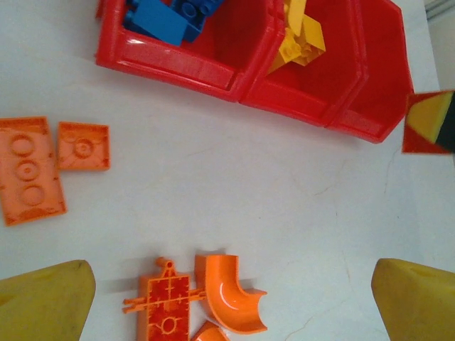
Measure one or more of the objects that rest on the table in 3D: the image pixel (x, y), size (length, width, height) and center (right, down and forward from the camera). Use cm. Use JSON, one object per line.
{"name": "orange curved toy piece", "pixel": [235, 308], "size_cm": [8.5, 4.5, 1.7], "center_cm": [0.0, 10.6, 23.5]}

